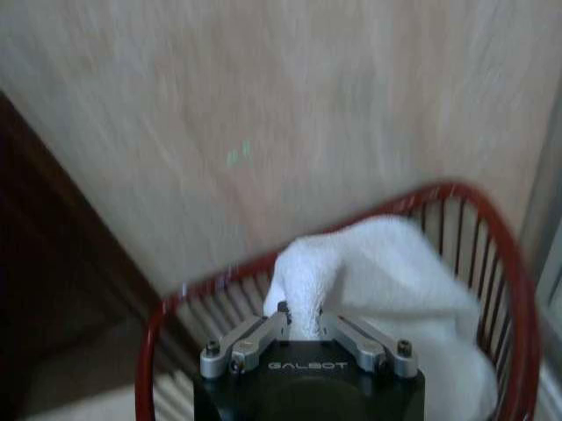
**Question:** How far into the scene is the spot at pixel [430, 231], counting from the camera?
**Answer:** About 0.325 m

